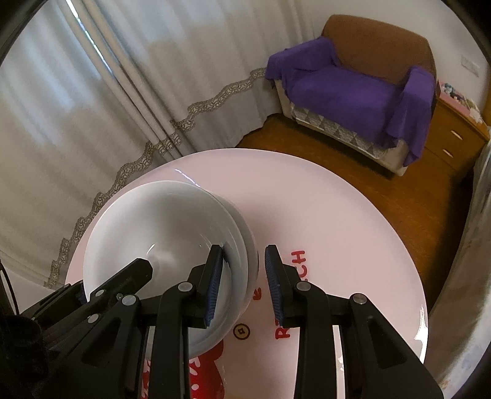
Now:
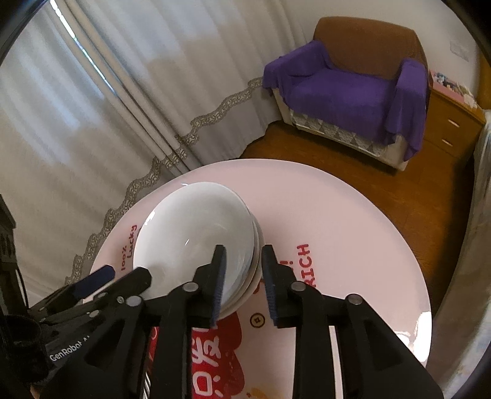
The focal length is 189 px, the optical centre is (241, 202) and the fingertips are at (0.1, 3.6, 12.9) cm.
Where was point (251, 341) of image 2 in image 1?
[234, 352]
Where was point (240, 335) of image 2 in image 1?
[222, 346]
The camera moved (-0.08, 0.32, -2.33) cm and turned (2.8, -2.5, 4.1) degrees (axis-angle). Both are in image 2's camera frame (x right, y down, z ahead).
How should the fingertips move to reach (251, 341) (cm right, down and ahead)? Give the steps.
Match in image 1: (234, 352)
Lens distortion: too large to triangulate
Depth ≈ 13.6 cm
Right of the camera ≈ 0.9 cm
Down from the camera ≈ 12.5 cm
Offset = (right, down, depth) − fingertips = (0.9, 12.5, 13.6) − (0.1, 3.6, 12.9) = (0.8, 8.9, 0.7) cm
Between the fingers? no
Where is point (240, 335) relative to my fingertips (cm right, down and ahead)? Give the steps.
Match in image 1: (222, 346)
Lens distortion: too large to triangulate
Depth ≈ 14.3 cm
Right of the camera ≈ 0.0 cm
Down from the camera ≈ 12.3 cm
Offset = (right, down, depth) − fingertips = (0.0, 12.3, 14.3) − (0.1, 3.6, 12.9) = (-0.1, 8.7, 1.4) cm
Between the fingers? no
